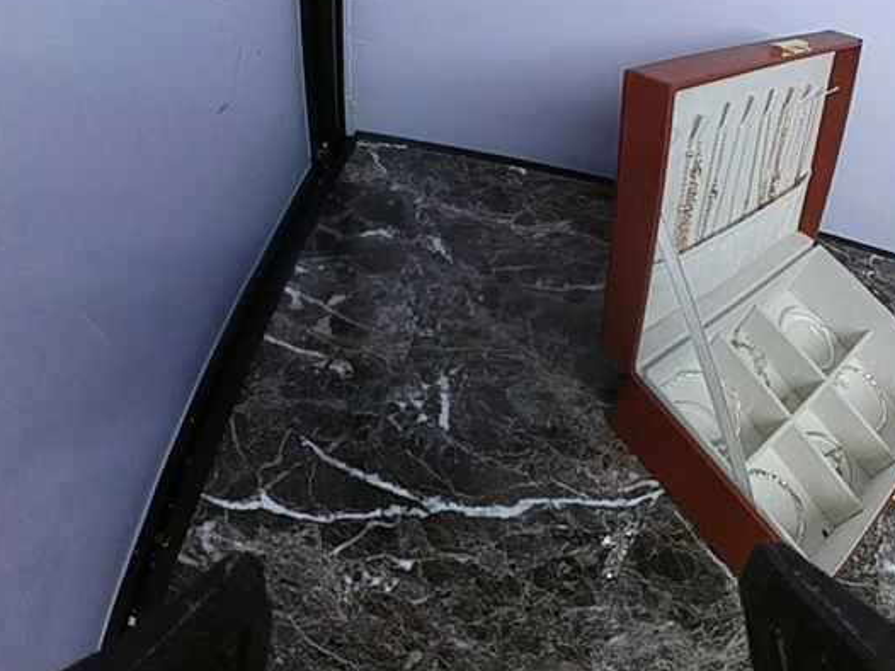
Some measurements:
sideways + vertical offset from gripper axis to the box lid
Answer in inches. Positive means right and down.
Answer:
[+5.2, -1.3]
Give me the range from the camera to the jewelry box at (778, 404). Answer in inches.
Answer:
13.8
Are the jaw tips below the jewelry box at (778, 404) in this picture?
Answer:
yes
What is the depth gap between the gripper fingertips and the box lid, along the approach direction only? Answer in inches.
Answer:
10.0
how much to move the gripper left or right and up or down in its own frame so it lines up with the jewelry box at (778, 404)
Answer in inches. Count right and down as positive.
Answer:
[+7.3, +5.2]
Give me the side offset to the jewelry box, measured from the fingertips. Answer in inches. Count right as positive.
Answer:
+7.3
